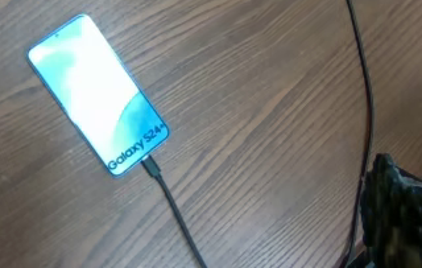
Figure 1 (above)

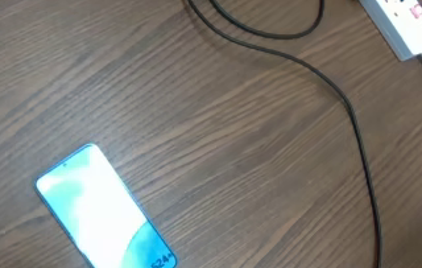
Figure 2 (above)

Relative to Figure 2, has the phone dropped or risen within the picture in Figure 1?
risen
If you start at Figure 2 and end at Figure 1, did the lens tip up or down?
down
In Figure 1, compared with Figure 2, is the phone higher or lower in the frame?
higher
